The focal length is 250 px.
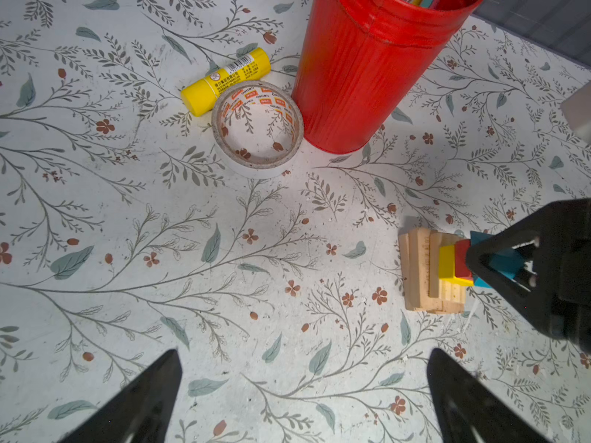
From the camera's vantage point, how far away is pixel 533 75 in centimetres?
38.9

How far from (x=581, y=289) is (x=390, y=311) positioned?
0.159m

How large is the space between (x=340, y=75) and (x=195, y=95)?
13.9 cm

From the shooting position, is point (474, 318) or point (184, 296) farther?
point (474, 318)

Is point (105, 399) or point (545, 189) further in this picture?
point (545, 189)

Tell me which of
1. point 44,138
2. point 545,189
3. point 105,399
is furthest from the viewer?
point 545,189

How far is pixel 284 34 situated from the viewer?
30.8 centimetres

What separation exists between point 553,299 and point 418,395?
17.2 cm

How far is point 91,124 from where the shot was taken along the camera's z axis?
24.1cm

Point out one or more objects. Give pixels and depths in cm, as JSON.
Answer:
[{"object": "yellow glue stick", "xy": [225, 80], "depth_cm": 25.1}, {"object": "red block", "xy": [462, 260], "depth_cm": 20.2}, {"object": "tape roll", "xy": [252, 171], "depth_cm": 24.2}]

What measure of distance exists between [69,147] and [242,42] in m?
0.205

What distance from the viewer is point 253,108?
0.278 metres

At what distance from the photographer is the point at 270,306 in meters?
0.236

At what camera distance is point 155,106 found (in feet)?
0.843

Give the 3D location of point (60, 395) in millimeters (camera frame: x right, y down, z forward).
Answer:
(-177, 122, 194)

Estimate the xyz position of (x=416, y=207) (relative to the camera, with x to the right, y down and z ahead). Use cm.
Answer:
(14.3, -1.5, 29.1)

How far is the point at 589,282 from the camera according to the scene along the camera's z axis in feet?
0.368

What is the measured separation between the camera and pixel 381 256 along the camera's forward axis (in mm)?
269
